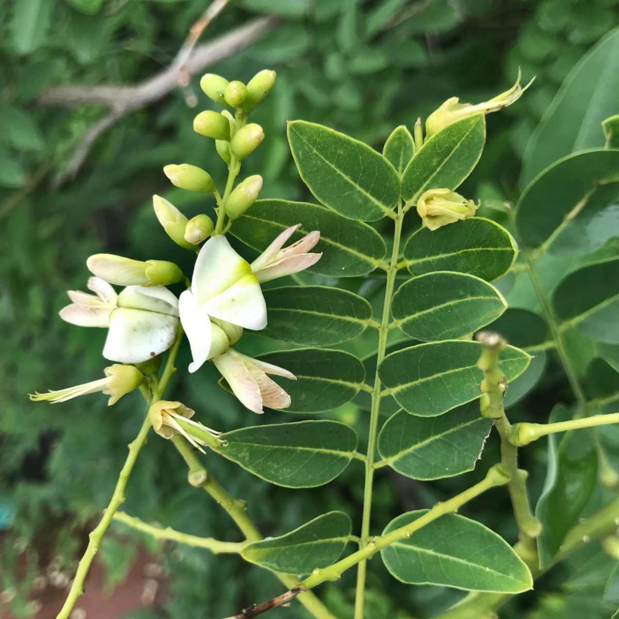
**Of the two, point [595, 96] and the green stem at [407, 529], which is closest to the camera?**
green stem at [407, 529]

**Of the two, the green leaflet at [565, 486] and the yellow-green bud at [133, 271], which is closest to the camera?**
yellow-green bud

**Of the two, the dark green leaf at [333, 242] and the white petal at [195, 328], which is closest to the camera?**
white petal

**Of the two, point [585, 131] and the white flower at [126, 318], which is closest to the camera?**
white flower at [126, 318]

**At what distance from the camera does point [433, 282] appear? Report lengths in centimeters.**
18.9

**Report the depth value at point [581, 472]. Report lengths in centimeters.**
22.1

